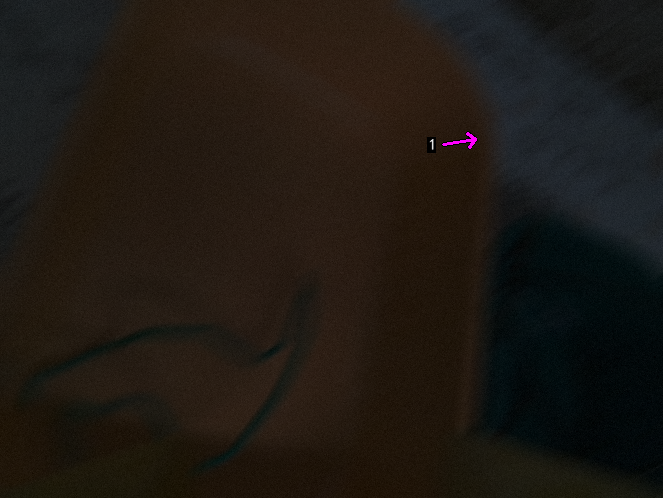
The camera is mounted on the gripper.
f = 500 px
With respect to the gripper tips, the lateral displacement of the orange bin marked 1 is 7.5cm right.
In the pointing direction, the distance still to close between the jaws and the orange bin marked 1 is 16.2cm.
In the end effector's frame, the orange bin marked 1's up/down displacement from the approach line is 3.0cm up.
